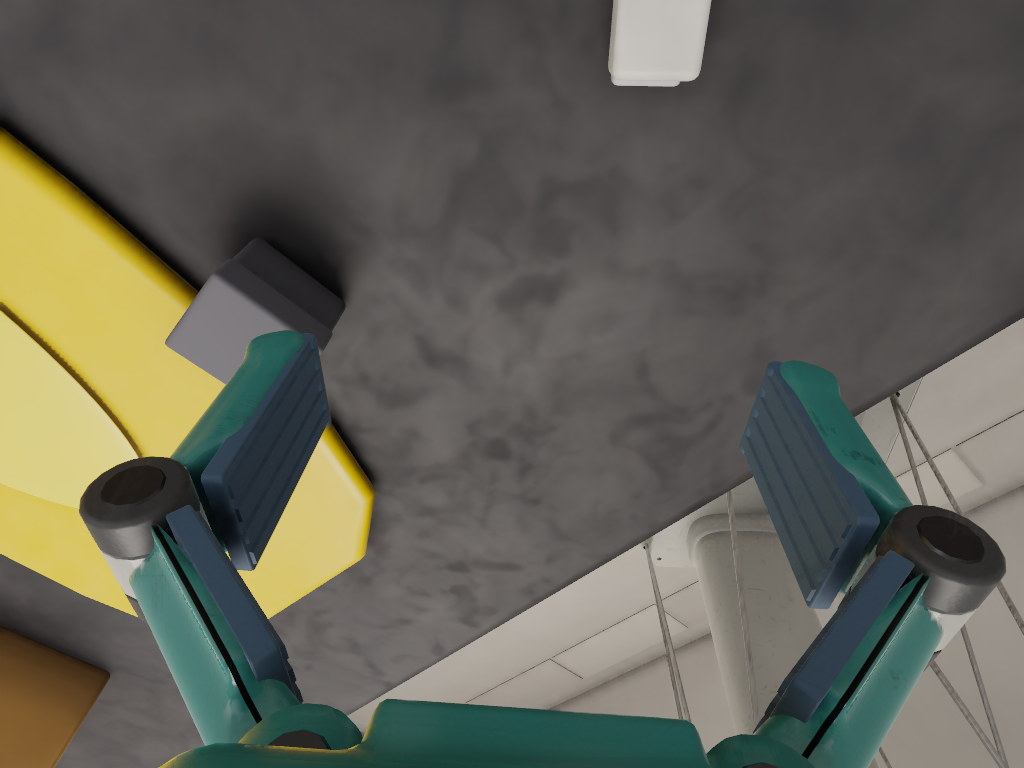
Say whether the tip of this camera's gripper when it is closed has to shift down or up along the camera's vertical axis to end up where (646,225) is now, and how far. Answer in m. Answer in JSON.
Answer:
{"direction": "up", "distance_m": 0.061}

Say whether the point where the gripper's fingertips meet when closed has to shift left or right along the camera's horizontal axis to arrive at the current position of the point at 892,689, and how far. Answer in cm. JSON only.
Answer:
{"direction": "right", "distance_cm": 4.4}

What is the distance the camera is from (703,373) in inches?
10.45

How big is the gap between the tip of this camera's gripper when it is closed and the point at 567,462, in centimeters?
16.9

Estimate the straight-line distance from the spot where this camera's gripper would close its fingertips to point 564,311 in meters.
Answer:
0.121

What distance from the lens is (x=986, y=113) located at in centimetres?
20.1

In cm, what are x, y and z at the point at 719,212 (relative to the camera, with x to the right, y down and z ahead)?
(7.7, -6.4, 22.5)

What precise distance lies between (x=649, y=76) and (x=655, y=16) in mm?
15

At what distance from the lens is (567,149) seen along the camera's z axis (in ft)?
0.704

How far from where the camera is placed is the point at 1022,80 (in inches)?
7.67

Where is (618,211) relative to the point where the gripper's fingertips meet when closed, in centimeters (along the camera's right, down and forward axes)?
(3.4, -6.6, 9.0)

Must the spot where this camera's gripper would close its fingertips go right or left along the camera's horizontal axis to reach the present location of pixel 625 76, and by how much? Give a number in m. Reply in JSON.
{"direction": "right", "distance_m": 0.028}

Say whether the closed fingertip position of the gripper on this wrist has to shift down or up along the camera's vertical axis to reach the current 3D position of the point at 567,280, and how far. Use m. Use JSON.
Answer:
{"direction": "up", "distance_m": 0.043}

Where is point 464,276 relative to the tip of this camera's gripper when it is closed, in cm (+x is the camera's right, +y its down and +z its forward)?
(-2.5, -4.5, 10.9)

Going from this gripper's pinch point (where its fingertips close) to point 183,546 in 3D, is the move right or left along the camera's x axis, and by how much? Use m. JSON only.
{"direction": "left", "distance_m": 0.051}

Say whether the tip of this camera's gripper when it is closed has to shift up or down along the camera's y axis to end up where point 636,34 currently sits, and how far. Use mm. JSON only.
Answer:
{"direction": "up", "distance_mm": 100}

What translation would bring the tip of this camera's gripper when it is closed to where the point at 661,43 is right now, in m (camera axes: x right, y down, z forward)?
(0.037, -0.098, 0.036)

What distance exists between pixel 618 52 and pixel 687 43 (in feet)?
0.063

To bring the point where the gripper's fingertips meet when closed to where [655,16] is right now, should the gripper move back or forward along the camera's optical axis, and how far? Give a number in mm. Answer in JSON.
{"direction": "forward", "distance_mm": 32}
